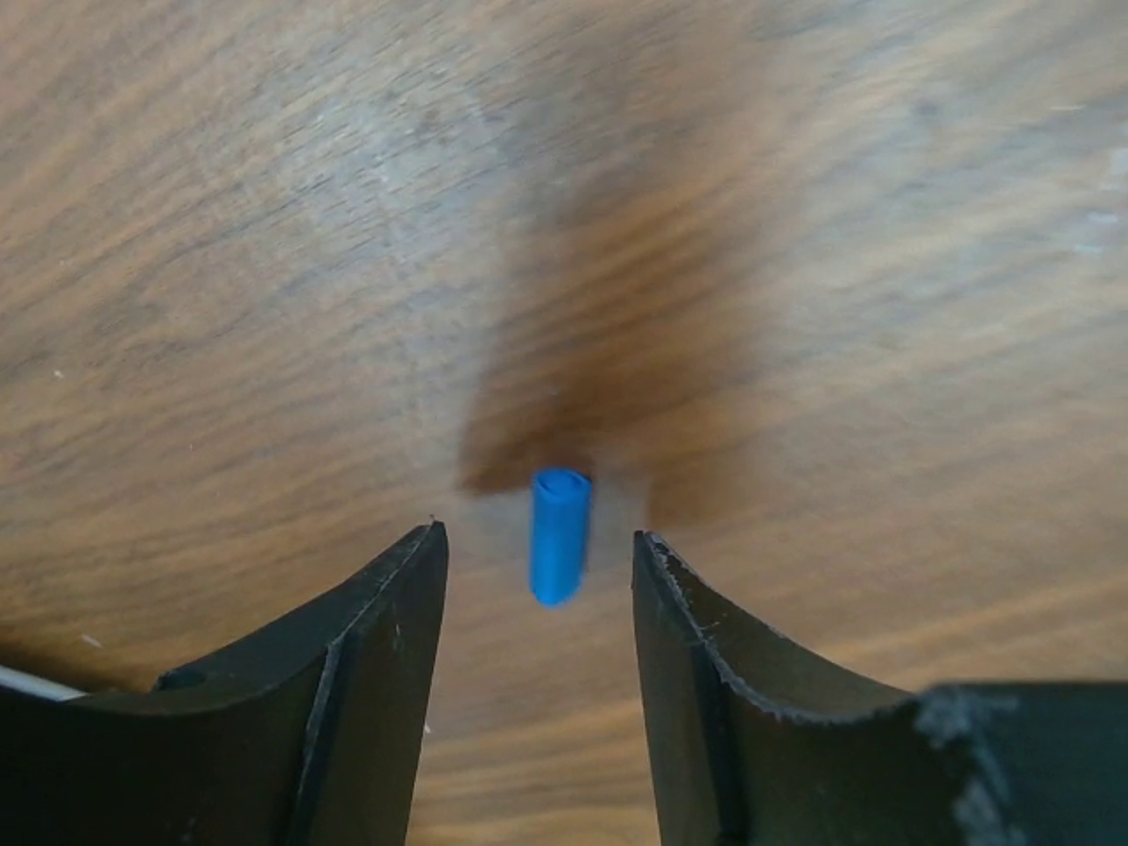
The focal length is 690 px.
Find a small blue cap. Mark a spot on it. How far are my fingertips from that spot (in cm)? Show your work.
Where the fingertips would meet: pixel (537, 542), depth ≈ 14.8 cm
Small blue cap: pixel (559, 534), depth ≈ 15.1 cm
Forward = object depth − fingertip depth = 15.1 − 14.8 = 0.3 cm
Right of the fingertips ≈ 0.5 cm
Down from the fingertips ≈ -0.1 cm
Distance = √(forward² + right² + down²) = √(0.3² + 0.5² + (-0.1)²) = 0.6 cm
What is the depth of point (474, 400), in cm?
14.9
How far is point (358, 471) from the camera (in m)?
0.16
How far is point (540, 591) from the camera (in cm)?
15.8
